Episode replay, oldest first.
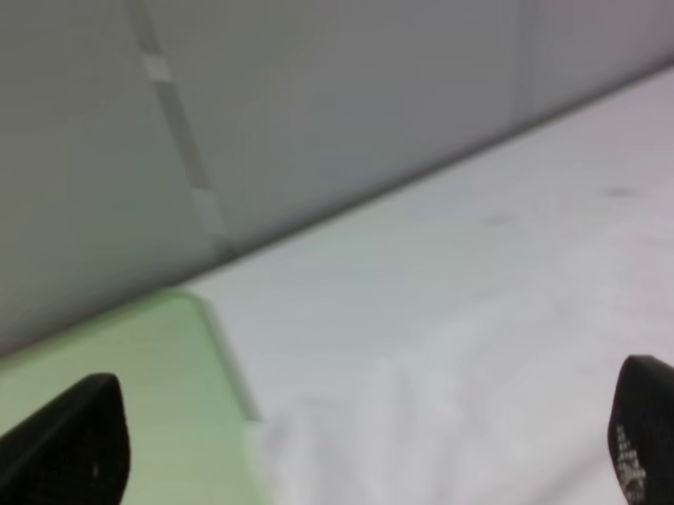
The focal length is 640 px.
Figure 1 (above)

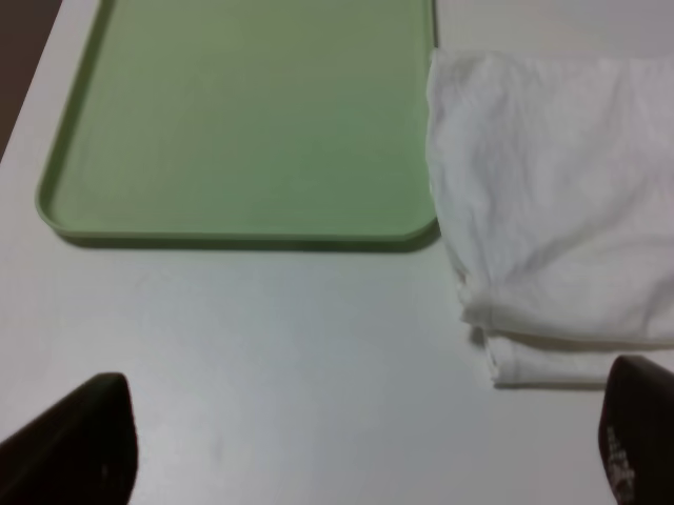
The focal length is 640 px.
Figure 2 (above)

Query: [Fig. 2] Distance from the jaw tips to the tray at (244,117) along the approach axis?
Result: 339 millimetres
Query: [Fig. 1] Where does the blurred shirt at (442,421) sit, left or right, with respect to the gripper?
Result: right
